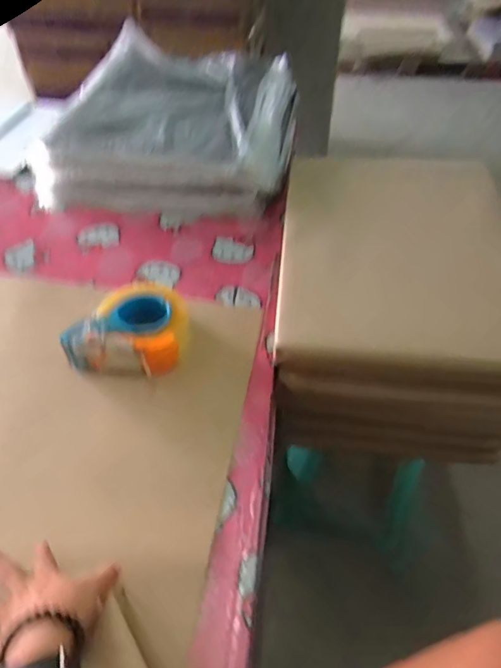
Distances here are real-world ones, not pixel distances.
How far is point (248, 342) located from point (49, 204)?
54.2cm

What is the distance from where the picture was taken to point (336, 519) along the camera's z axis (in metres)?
1.259

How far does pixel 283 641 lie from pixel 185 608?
858mm

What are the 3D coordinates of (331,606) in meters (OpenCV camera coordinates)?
(0.216, 0.732, 1.188)

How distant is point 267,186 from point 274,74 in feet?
1.318

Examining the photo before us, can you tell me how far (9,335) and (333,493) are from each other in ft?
3.128

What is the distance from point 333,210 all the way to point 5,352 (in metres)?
0.839

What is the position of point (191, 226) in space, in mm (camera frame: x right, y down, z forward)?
(-114, -208, 853)

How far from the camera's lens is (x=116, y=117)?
2.987ft

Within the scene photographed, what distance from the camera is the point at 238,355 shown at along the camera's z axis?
2.074ft

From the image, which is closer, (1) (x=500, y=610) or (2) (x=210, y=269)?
(2) (x=210, y=269)

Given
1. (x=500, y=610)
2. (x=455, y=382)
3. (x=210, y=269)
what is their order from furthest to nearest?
(x=500, y=610) → (x=210, y=269) → (x=455, y=382)

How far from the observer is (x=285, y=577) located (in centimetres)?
120.3

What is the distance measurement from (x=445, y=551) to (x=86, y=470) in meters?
1.114

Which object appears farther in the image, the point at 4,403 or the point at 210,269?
the point at 210,269

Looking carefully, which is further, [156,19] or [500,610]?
[156,19]

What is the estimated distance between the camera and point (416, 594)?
1.205 metres

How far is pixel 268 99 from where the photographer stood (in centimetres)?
96.2

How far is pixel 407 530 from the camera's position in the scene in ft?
4.095

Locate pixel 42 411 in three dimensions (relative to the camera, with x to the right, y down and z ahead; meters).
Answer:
(-0.277, 0.103, 0.589)

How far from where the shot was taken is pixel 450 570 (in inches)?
48.16

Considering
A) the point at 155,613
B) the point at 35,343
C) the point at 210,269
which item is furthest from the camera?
the point at 210,269

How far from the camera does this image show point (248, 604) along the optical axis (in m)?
0.442
